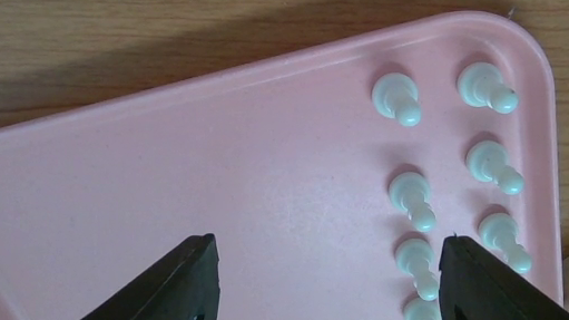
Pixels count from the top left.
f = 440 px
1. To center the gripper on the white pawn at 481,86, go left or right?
right
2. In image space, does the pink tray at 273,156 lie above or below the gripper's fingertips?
above
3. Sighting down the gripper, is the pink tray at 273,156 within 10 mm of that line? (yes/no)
no
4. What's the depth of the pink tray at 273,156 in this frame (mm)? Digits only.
158
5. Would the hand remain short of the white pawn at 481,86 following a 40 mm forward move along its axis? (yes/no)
yes
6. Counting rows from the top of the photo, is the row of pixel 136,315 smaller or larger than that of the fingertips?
larger
